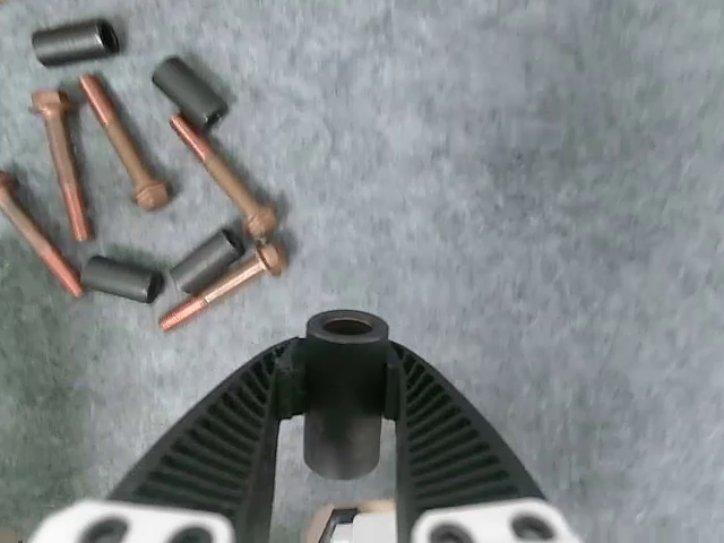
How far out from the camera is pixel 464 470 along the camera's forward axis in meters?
0.09

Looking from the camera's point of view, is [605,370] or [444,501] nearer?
[444,501]

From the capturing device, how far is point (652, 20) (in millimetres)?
247

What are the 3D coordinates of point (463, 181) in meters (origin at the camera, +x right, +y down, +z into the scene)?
(0.045, -0.046, 0.257)

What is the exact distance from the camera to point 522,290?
0.26m

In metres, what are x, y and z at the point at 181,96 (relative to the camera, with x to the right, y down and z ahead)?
(-0.091, -0.083, 0.243)

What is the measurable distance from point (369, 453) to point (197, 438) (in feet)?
0.17

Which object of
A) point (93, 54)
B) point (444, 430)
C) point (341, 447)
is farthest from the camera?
point (93, 54)

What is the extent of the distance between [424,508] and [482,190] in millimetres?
198

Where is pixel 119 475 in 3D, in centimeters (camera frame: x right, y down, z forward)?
(-13.7, 11.0, 27.7)

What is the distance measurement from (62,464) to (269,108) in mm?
221

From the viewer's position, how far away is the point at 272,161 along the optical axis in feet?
0.85

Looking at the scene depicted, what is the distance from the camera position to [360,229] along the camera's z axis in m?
0.26

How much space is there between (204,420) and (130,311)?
7.72 inches

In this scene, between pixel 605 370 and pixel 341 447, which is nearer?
pixel 341 447

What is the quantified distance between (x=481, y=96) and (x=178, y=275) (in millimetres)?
173

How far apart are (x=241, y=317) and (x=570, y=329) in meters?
0.17

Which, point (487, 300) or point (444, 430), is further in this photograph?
point (487, 300)

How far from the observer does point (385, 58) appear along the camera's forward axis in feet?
0.83

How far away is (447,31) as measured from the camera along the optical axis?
0.25 m

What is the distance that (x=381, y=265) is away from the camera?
26.2 centimetres

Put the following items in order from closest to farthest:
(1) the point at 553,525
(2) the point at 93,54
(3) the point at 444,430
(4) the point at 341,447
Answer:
(1) the point at 553,525
(3) the point at 444,430
(4) the point at 341,447
(2) the point at 93,54

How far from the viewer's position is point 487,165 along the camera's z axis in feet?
0.84
